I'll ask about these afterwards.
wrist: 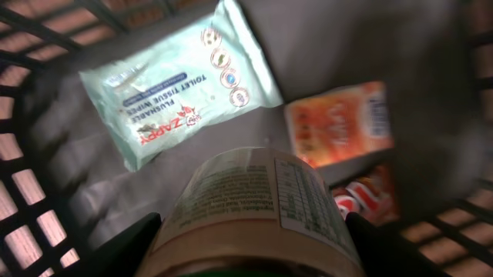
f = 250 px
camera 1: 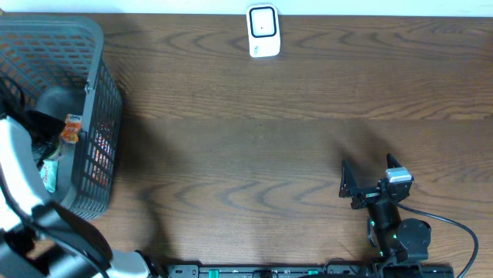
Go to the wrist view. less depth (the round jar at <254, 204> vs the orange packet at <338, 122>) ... round jar
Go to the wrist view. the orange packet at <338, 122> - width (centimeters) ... 5.4
